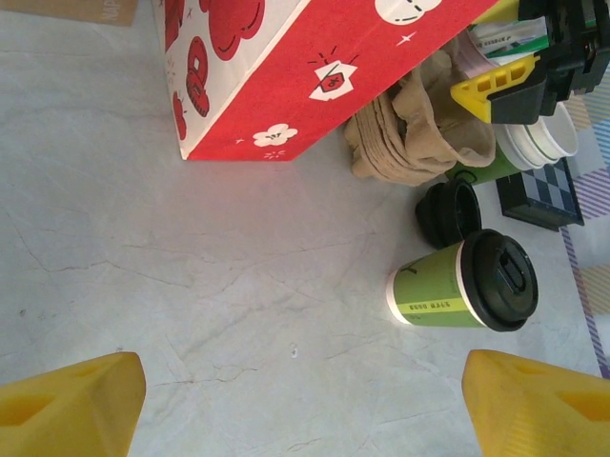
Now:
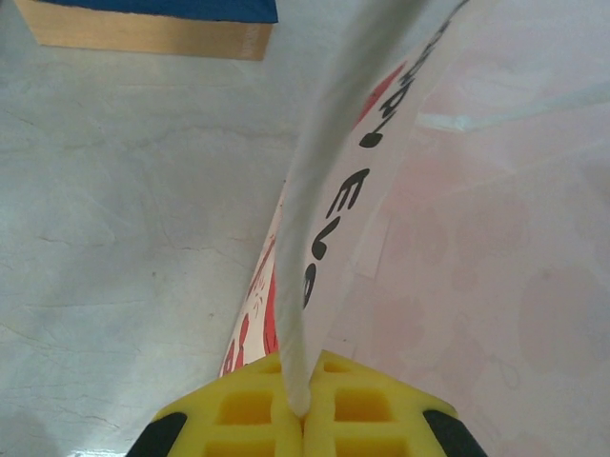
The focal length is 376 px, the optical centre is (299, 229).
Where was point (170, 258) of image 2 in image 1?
[44, 285]
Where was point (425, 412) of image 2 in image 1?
on the gripper
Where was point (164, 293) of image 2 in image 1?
[43, 335]
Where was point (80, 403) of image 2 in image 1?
out of view
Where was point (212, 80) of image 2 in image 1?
[66, 47]
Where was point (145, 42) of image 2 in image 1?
out of view
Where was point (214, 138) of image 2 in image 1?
[83, 121]
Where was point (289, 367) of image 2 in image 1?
moved
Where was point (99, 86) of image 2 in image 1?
out of view
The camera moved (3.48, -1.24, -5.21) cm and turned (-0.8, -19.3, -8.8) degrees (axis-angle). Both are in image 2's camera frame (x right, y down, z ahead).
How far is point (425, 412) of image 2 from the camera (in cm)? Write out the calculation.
Same point in image 1: it moves with the camera, so can't triangulate
Estimated depth ≈ 6.4 cm
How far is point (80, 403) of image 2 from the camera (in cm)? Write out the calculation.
Same point in image 1: out of view, so can't triangulate
Estimated depth ≈ 28.8 cm
